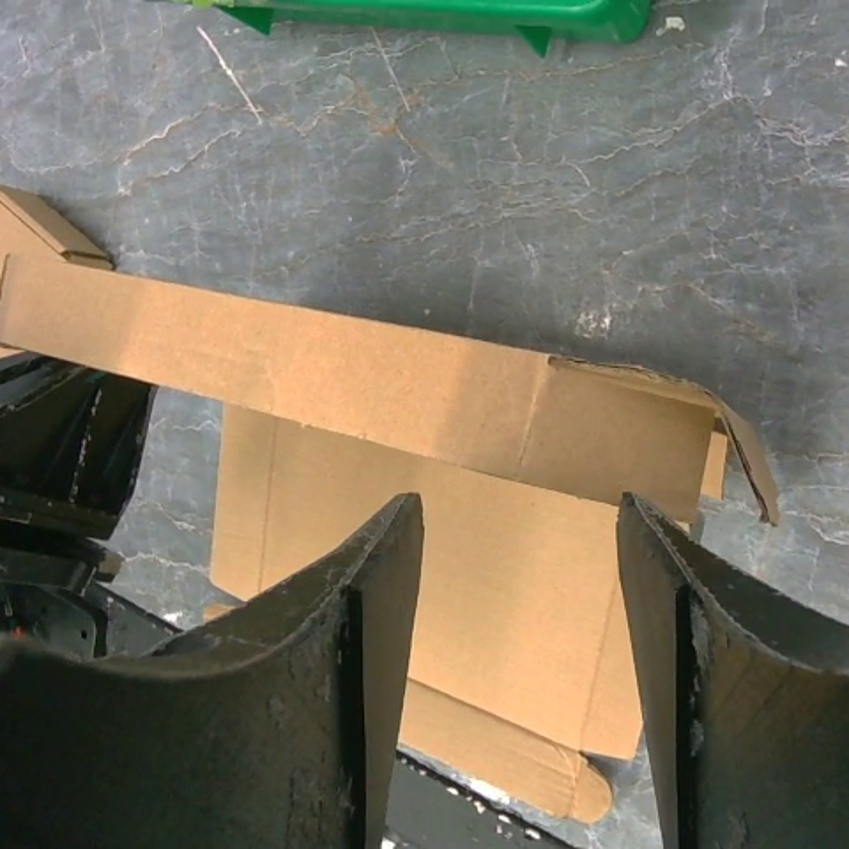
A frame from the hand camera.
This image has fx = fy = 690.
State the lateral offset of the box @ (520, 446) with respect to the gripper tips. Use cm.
right by 0.1 cm
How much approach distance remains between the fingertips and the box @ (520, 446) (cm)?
1.8 cm
